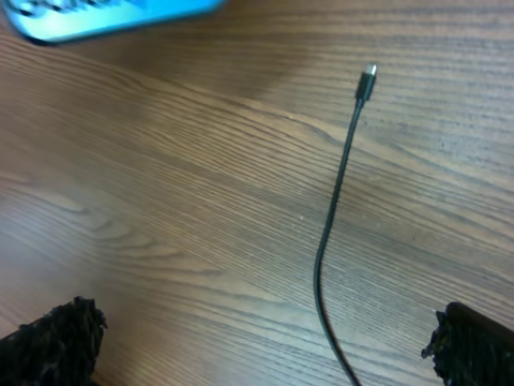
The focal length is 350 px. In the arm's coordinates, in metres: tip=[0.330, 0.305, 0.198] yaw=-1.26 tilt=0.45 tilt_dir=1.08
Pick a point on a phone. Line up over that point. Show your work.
Phone: pixel (53, 21)
Spot straight below the gripper: (355, 208)
Error right in the image ~ -0.078 m
Error up in the image ~ 0.088 m
Image right, in the arm's axes = (cos(yaw), sin(yaw)) = (cos(-1.26), sin(-1.26)) = (0.306, -0.952)
Image up, in the arm's axes = (-sin(yaw), cos(yaw)) = (0.952, 0.306)
Move = error right * image right + error up * image up = -0.078 * (0.306, -0.952) + 0.088 * (0.952, 0.306) = (0.060, 0.101) m
Target = tip + move = (0.330, 0.305) + (0.060, 0.101) = (0.390, 0.406) m
Distance to move = sqrt(0.060**2 + 0.101**2) = 0.117 m
Lined up to begin with (within 0.02 m)? 0.117 >= 0.02, so no
